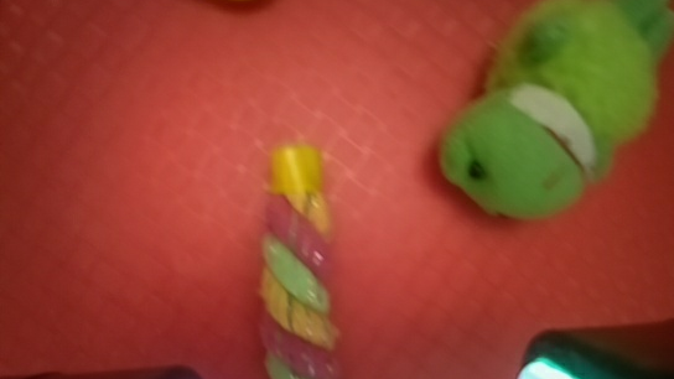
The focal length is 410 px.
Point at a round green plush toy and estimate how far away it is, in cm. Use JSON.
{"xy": [558, 121], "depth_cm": 9.2}
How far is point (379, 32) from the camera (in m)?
0.114
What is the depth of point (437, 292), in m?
0.123
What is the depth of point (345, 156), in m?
0.115
